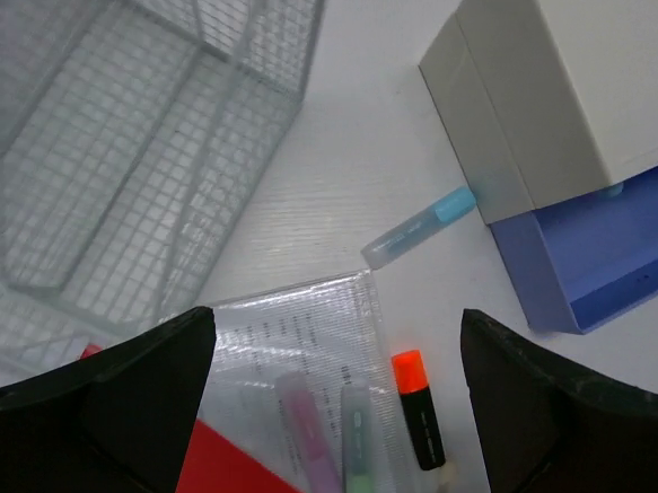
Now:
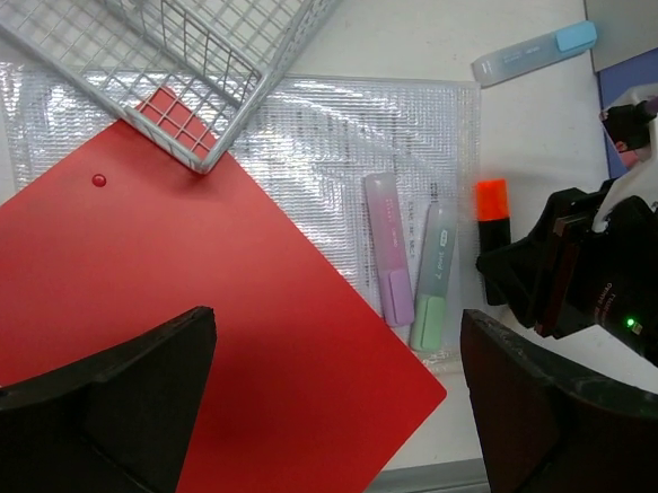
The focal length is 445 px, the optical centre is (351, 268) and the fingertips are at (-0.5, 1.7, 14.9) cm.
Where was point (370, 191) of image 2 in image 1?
[283, 390]
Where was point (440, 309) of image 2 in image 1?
[367, 488]
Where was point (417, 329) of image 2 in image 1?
out of view
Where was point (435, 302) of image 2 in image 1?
[360, 482]
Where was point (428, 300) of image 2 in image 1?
[352, 481]
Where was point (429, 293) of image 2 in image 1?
[353, 474]
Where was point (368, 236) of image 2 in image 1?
[288, 431]
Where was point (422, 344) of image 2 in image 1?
out of view
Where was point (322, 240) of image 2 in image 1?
[241, 441]
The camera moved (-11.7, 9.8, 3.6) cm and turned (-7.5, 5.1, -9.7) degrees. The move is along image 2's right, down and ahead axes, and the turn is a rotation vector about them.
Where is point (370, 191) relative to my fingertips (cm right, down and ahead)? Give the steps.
Match in image 1: (283, 390)
Lens distortion: small
Corrected for the turn = (283, 390) rotated by (7.5, -5.1, 9.7) degrees = (229, 315)
Parallax in x = 229 − 370 = -141 px
Pixels from centre = 229 − 351 = -122 px
Depth = (focal length × move right − pixels from centre × move ahead) / parallax = (445 × (-11.7) − (-122) × 3.6) / (-141) = (-5206.5 − (-439.2)) / (-141) = -4767.3 / (-141) = 33.8 cm
Right of the camera = (x − centre x) × depth / focal length = (370 − 351) × 33.8 / 445 = 1.4 cm
Down from the camera = (y − centre y) × depth / focal length = (191 − 268) × 33.8 / 445 = -5.8 cm
Offset = (right, down, depth) − fingertips = (1.4, -5.8, 33.8) − (-0.5, 1.7, 14.9) = (1.9, -7.5, 18.9) cm
Between the fingers? no
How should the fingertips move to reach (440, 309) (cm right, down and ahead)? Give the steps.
Match in image 1: (367, 488)
Lens distortion: small
Corrected for the turn = (367, 488) rotated by (7.5, -5.1, 9.7) degrees = (297, 417)
Parallax in x = 297 − 440 = -143 px
Pixels from centre = 297 − 351 = -54 px
Depth = (focal length × move right − pixels from centre × move ahead) / parallax = (445 × (-11.7) − (-54) × 3.6) / (-143) = (-5206.5 − (-194.4)) / (-143) = -5012.1 / (-143) = 35.0 cm
Right of the camera = (x − centre x) × depth / focal length = (440 − 351) × 35.0 / 445 = 7.0 cm
Down from the camera = (y − centre y) × depth / focal length = (309 − 268) × 35.0 / 445 = 3.2 cm
Offset = (right, down, depth) − fingertips = (7.0, 3.2, 35.0) − (-0.5, 1.7, 14.9) = (7.5, 1.5, 20.1) cm
Between the fingers? no
